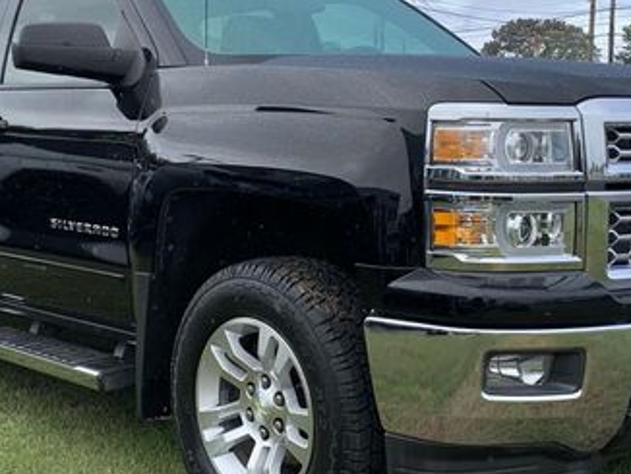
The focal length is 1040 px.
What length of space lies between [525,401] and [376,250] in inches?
20.9

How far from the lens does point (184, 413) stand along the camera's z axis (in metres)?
3.26

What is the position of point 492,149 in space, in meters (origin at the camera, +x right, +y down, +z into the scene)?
(0.44, -0.22, 2.56)

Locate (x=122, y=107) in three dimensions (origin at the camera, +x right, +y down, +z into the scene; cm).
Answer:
(-65, -44, 347)

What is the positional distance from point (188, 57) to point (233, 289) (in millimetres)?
864

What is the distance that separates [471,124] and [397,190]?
0.25 metres

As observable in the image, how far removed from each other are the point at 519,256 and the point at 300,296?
63 centimetres

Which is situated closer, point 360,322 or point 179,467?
point 360,322

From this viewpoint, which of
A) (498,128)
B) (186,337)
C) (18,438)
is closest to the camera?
(498,128)

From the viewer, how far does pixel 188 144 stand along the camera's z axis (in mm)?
3185

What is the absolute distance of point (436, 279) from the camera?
2582 millimetres

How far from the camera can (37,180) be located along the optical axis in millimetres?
3828

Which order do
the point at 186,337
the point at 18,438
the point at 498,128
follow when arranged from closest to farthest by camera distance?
1. the point at 498,128
2. the point at 186,337
3. the point at 18,438

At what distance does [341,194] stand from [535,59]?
824mm

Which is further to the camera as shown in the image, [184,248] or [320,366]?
[184,248]

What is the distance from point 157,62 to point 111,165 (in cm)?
38

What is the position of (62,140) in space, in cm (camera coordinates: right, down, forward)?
(-90, -35, 370)

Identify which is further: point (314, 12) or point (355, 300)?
point (314, 12)

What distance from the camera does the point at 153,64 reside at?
343 cm

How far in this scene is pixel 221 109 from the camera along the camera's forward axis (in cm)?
312

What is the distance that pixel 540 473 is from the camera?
2728 mm

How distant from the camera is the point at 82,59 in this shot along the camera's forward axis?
3.27 meters

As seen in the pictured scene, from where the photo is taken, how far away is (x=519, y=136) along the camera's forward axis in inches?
101
